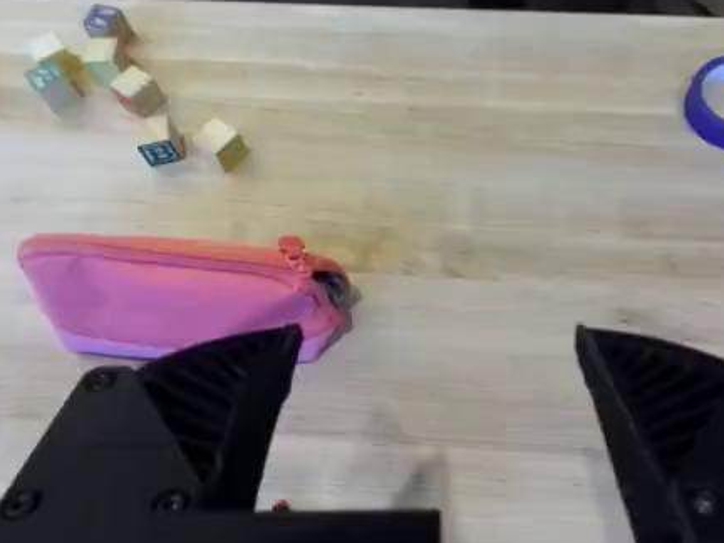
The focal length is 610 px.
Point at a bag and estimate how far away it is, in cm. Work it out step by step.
Location: (141, 294)
Endpoints: (38, 296), (349, 299)
Span in the image = sqrt((349 - 38)**2 + (299 - 296)**2) = 311 px
Actual span ~ 22.1 cm
Depth = focal length * actual span / span in the image = 610 * 22.1 / 311 = 43.3 cm
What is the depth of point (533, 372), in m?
0.471
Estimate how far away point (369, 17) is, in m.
0.640
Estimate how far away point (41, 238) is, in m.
0.417
